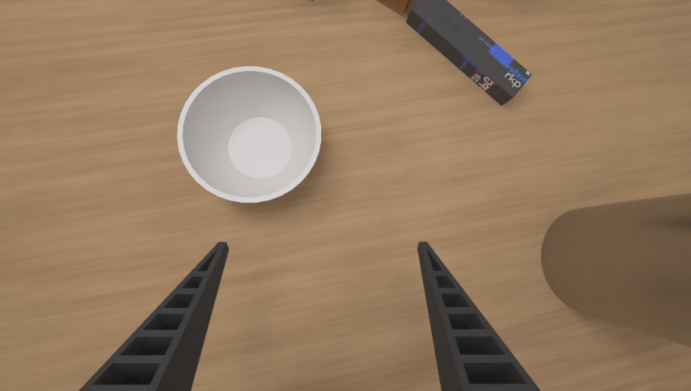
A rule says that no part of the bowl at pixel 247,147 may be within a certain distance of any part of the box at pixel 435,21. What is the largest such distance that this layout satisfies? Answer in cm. Roughly 11 cm
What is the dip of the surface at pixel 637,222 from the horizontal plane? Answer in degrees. Roughly 89 degrees
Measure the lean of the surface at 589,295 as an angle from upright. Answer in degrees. Roughly 2 degrees
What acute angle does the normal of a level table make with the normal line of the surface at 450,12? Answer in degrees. Roughly 0 degrees
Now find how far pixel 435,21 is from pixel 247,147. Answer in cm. Roughly 17 cm
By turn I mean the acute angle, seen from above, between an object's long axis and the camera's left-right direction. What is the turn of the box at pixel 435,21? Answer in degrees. Roughly 41 degrees
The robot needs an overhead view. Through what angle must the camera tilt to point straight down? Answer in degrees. Roughly 9 degrees
